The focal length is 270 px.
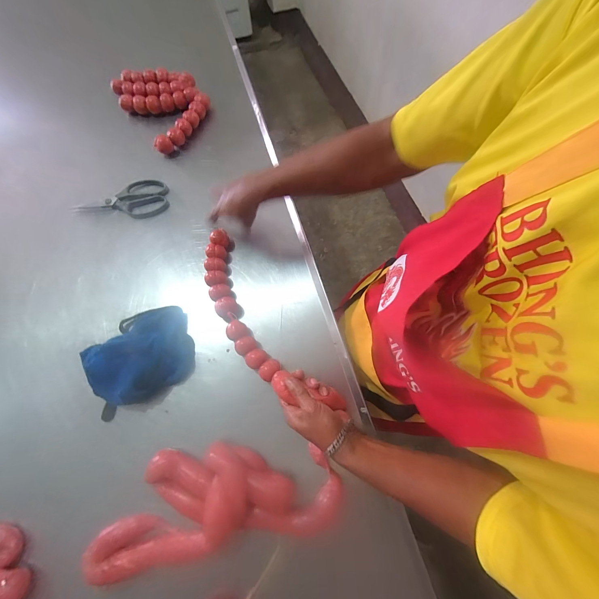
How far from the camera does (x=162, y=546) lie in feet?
1.264

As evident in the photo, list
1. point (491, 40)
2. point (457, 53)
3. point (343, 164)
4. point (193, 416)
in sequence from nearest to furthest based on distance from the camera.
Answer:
point (491, 40) < point (343, 164) < point (193, 416) < point (457, 53)

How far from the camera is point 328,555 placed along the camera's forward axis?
0.522 meters

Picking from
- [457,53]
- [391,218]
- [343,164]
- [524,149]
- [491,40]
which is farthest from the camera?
[391,218]

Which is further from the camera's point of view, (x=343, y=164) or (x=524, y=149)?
(x=343, y=164)

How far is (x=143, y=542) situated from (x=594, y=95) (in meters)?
0.657

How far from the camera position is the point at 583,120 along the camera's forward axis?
6.13 inches

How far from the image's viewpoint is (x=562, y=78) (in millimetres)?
173

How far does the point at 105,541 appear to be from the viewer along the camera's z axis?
1.248 ft

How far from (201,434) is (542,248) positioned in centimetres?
48.4

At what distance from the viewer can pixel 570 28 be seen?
0.579 ft

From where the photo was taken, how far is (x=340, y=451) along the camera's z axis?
35.9 centimetres

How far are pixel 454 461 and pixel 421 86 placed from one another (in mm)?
1463

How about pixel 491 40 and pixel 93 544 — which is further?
pixel 93 544

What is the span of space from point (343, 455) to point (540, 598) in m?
0.197

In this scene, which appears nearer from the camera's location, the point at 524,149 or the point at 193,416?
the point at 524,149

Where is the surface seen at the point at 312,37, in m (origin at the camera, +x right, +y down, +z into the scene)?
(0.091, -1.870, 1.907)

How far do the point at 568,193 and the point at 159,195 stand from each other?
644 millimetres

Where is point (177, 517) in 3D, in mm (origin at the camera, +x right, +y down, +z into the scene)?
(-180, 321, 394)

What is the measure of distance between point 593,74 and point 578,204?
8.3 cm

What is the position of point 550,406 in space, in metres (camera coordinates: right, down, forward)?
(0.157, 0.067, 0.167)

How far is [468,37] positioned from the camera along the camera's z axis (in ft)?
3.330

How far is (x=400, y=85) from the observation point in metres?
1.248
